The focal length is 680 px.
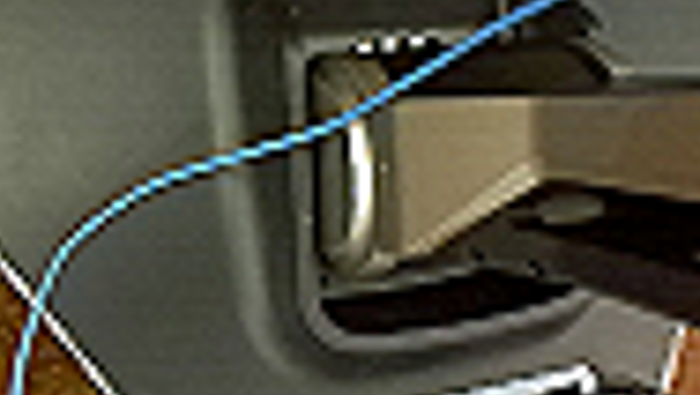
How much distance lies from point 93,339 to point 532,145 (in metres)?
0.25

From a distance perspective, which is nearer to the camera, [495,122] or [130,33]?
[495,122]

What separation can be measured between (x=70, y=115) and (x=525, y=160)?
238 millimetres

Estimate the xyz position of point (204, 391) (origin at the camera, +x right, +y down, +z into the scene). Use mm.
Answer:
(-82, 108, 379)

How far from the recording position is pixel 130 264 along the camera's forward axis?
361 mm

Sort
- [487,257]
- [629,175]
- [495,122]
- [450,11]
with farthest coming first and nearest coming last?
[450,11]
[487,257]
[495,122]
[629,175]

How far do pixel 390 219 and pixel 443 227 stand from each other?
0.110ft

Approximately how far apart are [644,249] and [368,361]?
8.44 inches

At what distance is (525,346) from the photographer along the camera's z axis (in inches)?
18.70

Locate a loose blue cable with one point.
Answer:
(189, 175)

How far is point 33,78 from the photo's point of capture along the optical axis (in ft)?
1.14

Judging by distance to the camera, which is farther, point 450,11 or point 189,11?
point 450,11

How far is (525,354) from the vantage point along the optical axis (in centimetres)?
47.6

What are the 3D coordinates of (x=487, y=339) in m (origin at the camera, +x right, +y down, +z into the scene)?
(0.087, 0.090, 0.460)

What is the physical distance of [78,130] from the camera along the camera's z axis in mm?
354

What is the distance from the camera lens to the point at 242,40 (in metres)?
0.38

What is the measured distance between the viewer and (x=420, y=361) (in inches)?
17.16

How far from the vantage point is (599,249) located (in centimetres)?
24.8
